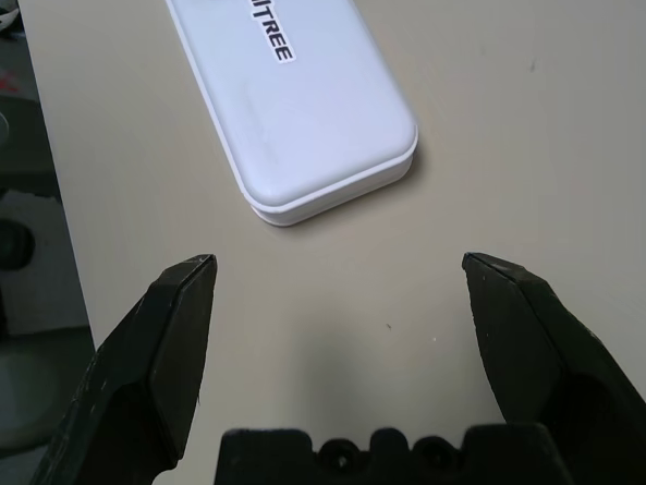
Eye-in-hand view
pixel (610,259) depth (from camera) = 193 mm.
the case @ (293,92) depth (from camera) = 208 mm.
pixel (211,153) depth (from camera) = 222 mm.
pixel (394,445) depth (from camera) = 61 mm.
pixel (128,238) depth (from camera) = 212 mm.
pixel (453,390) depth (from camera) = 182 mm.
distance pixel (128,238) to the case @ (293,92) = 109 mm.
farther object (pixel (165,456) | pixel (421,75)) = Pixel (421,75).
